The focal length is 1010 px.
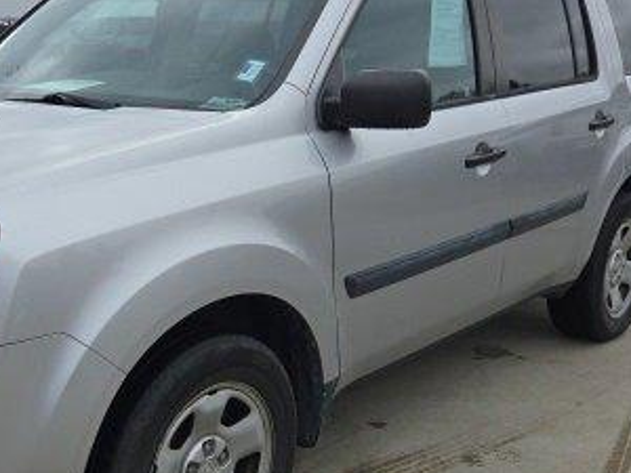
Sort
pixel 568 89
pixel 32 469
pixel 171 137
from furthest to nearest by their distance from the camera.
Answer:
1. pixel 568 89
2. pixel 171 137
3. pixel 32 469

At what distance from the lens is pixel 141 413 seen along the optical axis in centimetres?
236

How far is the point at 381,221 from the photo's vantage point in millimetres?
3150

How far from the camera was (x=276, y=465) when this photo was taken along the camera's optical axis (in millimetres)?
2883

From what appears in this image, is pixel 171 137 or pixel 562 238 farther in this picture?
pixel 562 238

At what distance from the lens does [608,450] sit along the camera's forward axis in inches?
153

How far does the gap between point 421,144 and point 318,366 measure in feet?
2.75

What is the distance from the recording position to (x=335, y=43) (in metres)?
3.08

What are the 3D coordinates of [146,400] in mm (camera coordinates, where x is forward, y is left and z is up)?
(2376, 406, -394)

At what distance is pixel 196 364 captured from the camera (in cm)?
248

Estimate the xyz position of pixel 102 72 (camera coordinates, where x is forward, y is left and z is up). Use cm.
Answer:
(326, 70, 54)

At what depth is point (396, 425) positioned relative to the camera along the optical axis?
402 centimetres

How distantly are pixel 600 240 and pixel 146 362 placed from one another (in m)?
2.89

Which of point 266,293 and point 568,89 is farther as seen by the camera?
point 568,89

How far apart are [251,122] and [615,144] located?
245cm

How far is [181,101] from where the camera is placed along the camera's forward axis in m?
2.96

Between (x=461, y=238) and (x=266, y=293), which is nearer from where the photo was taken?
(x=266, y=293)

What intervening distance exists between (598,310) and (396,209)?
210cm

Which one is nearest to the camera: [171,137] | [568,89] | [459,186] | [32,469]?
[32,469]

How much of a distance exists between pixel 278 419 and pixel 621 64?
2827 millimetres

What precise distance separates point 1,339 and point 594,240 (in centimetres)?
325

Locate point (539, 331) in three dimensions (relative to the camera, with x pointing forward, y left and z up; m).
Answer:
(5.32, -1.15, -0.49)

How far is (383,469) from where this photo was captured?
11.9ft
